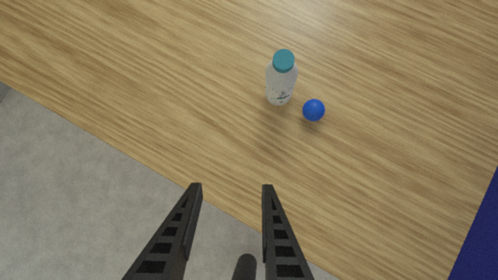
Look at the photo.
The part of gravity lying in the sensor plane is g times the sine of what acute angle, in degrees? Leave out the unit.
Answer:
9
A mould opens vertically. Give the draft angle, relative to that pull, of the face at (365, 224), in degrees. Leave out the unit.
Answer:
90
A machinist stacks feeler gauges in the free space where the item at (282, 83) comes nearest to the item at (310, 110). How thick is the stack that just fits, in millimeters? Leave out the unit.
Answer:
28
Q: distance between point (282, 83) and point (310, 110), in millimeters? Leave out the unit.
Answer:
90
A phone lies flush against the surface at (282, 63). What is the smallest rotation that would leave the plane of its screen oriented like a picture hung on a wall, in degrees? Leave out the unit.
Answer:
90
